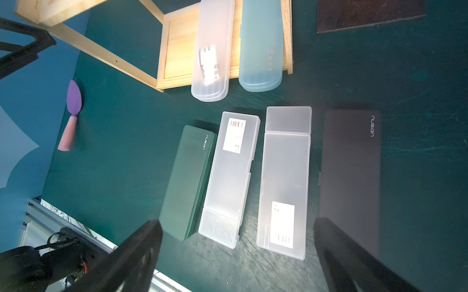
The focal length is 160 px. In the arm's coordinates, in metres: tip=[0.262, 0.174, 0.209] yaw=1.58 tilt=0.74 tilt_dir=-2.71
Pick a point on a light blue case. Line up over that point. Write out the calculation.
Light blue case: at (260, 66)
Where the gripper would land: (274, 197)
Error right in the picture ~ -0.010 m
Error up in the picture ~ 0.203 m
Picture right, in the arm's axes = (cos(yaw), sin(yaw)) = (cos(1.58), sin(1.58)) = (-0.009, 1.000)
Picture up, in the arm's axes = (-sin(yaw), cos(yaw)) = (-1.000, -0.009)
Move = error right * picture right + error up * picture up = -0.010 * (-0.009, 1.000) + 0.203 * (-1.000, -0.009) = (-0.203, -0.012) m
Target = tip + move = (0.262, 0.174) + (-0.203, -0.012) = (0.059, 0.162) m
Distance to move = sqrt((-0.203)**2 + (-0.012)**2) = 0.203 m
Lined up before the move (within 0.02 m)? 0.203 >= 0.02, so no
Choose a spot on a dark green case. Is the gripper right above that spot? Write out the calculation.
Dark green case: at (195, 151)
Where the gripper would land: (274, 197)
Error right in the picture ~ -0.146 m
Error up in the picture ~ 0.075 m
Picture right, in the arm's axes = (cos(yaw), sin(yaw)) = (cos(1.58), sin(1.58)) = (-0.009, 1.000)
Picture up, in the arm's axes = (-sin(yaw), cos(yaw)) = (-1.000, -0.009)
Move = error right * picture right + error up * picture up = -0.146 * (-0.009, 1.000) + 0.075 * (-1.000, -0.009) = (-0.074, -0.147) m
Target = tip + move = (0.262, 0.174) + (-0.074, -0.147) = (0.188, 0.027) m
Distance to move = sqrt((-0.074)**2 + (-0.147)**2) = 0.165 m
Lined up (within 0.02 m)? 0.165 >= 0.02, so no
